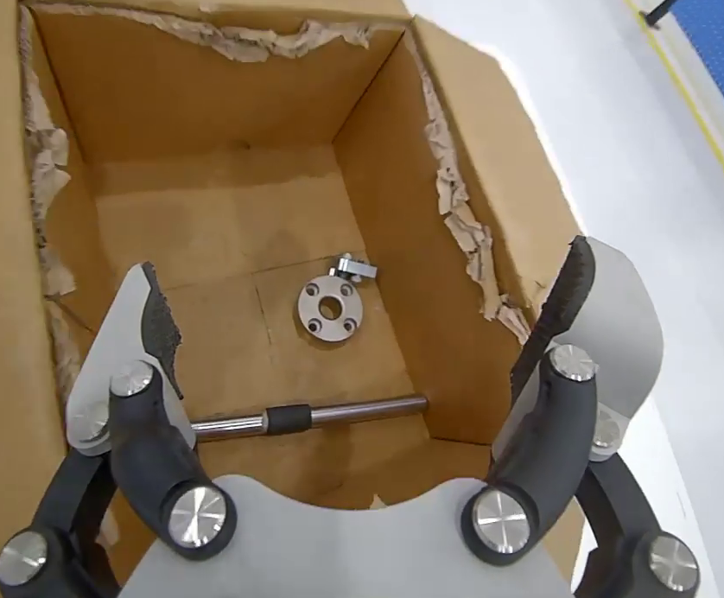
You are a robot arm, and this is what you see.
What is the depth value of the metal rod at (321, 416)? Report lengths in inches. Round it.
The camera is 13 in from the metal rod at (321, 416).
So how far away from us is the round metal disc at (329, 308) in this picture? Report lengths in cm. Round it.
Around 37 cm.
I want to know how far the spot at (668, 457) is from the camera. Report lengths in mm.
About 490 mm.
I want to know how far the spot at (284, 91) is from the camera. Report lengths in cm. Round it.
About 30 cm from the camera.
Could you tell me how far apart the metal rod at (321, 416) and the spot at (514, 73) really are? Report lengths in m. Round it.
Somewhere around 0.54 m.
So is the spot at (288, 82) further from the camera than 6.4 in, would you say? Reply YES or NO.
YES
